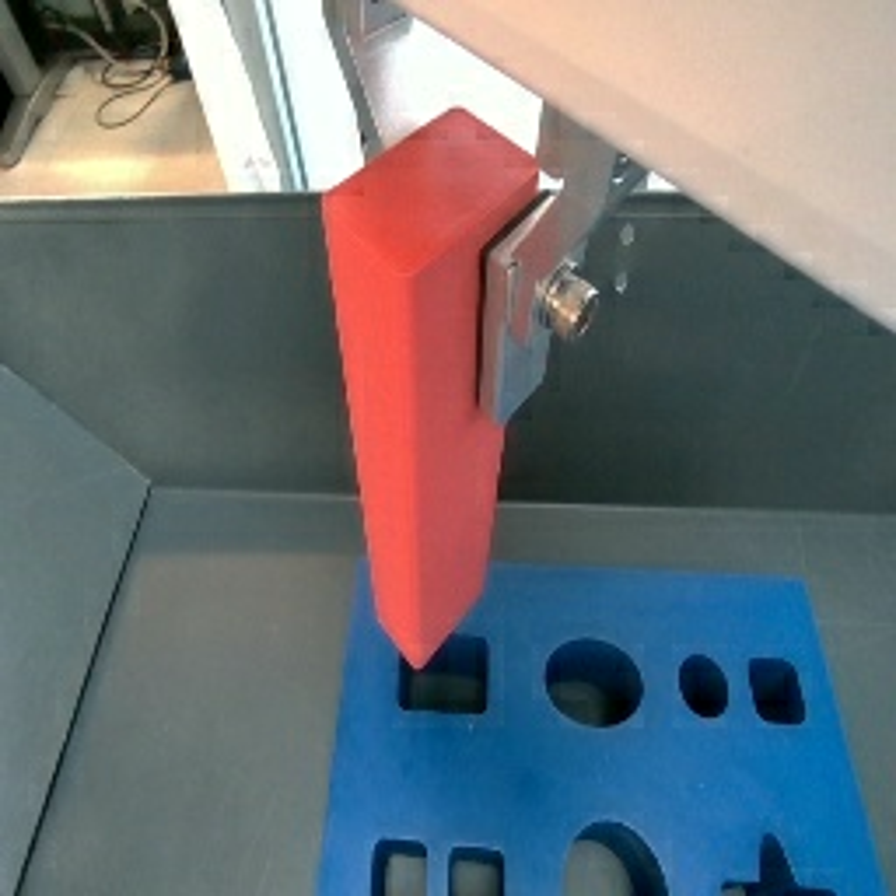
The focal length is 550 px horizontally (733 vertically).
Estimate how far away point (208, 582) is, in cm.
34.2
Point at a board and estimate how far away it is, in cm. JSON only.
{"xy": [509, 754], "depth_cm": 24.4}
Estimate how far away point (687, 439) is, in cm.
32.5
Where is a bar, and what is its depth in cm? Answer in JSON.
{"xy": [418, 390], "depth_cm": 12.6}
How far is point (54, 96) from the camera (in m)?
1.949
